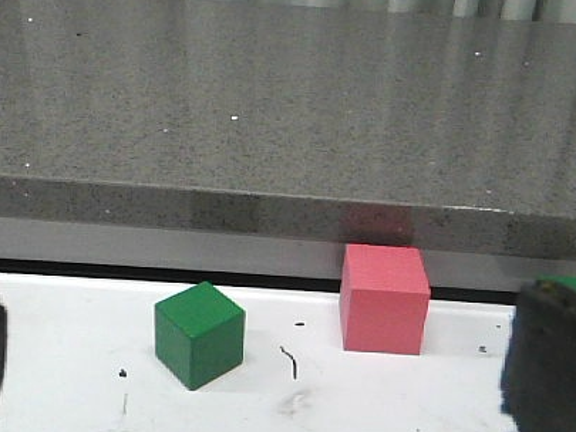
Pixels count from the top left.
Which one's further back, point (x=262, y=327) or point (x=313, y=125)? point (x=313, y=125)
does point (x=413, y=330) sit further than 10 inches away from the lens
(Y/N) Y
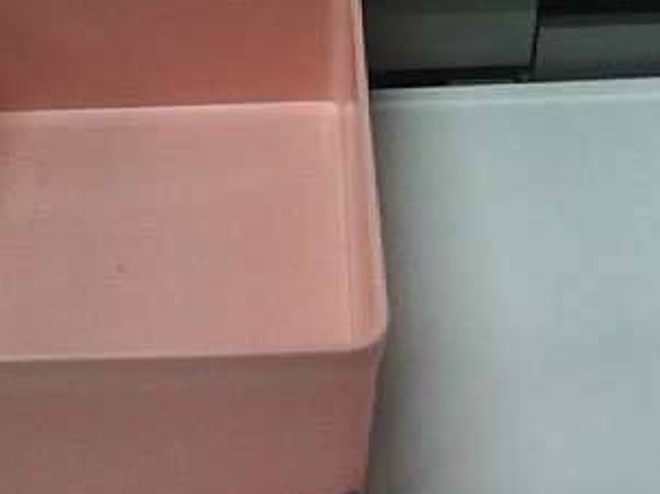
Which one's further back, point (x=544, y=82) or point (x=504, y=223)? point (x=544, y=82)
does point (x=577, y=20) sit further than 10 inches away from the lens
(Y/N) Y
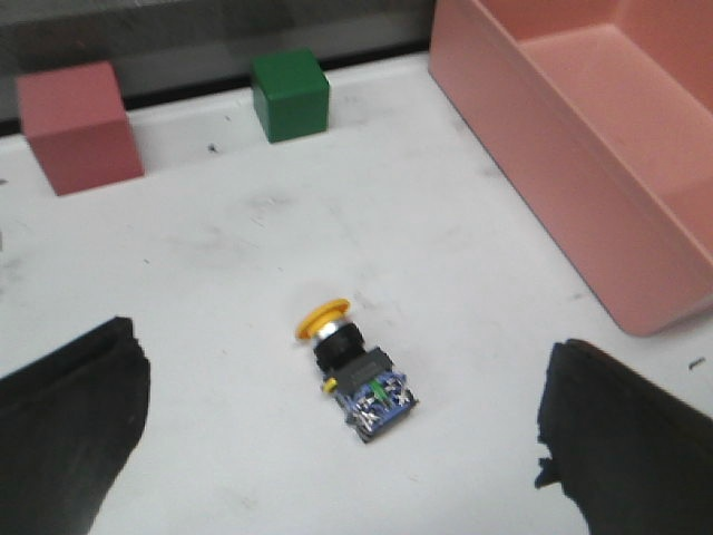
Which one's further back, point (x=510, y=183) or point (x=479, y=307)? point (x=510, y=183)
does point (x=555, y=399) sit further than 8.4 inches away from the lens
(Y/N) N
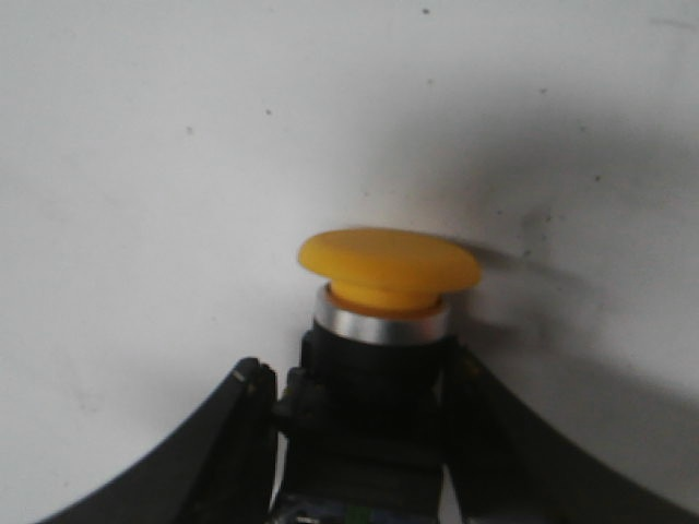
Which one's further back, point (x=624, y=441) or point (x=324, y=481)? point (x=624, y=441)
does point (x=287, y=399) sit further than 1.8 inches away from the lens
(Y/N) Y
